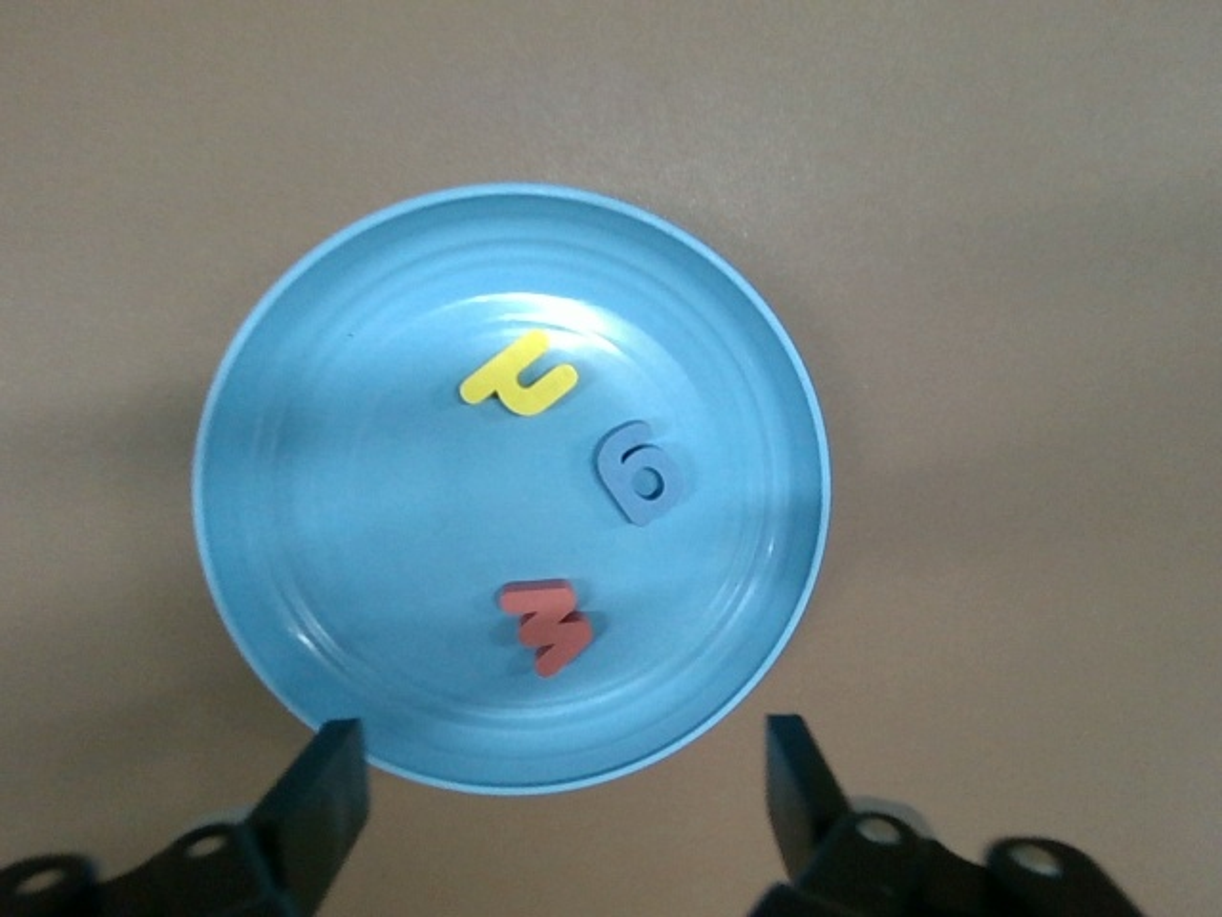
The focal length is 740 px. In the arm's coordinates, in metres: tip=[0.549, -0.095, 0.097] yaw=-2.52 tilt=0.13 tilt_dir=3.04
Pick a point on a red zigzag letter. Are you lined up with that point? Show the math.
Red zigzag letter: pixel (554, 625)
Where the gripper would land: (555, 584)
Offset right in the picture ≈ 0.000 m
Offset up in the picture ≈ -0.014 m
Picture right, in the arm's axes = (cos(yaw), sin(yaw)) = (cos(-2.52), sin(-2.52)) = (-0.813, -0.582)
Picture up, in the arm's axes = (-sin(yaw), cos(yaw)) = (0.582, -0.813)
Move = offset right × picture right + offset up × picture up = 0.000 × (-0.813, -0.582) + (-0.014) × (0.582, -0.813) = (-0.008, 0.011) m
Goal = tip + move = (0.549, -0.095) + (-0.008, 0.011) = (0.541, -0.084) m
Length of the move = √((-0.008)² + 0.011²) = 0.014 m
Lined up (within 0.02 m)? 0.014 < 0.02, so yes
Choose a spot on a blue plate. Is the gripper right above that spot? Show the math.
Blue plate: pixel (371, 505)
Where the gripper would land: (555, 584)
Offset right in the picture ≈ -0.060 m
Offset up in the picture ≈ 0.029 m
Picture right, in the arm's axes = (cos(yaw), sin(yaw)) = (cos(-2.52), sin(-2.52)) = (-0.813, -0.582)
Picture up, in the arm's axes = (-sin(yaw), cos(yaw)) = (0.582, -0.813)
Move = offset right × picture right + offset up × picture up = -0.060 × (-0.813, -0.582) + 0.029 × (0.582, -0.813) = (0.066, 0.011) m
Goal = tip + move = (0.549, -0.095) + (0.066, 0.011) = (0.615, -0.084) m
Length of the move = √(0.066² + 0.011²) = 0.067 m
Lined up (within 0.02 m)? 0.067 ≥ 0.02, so no
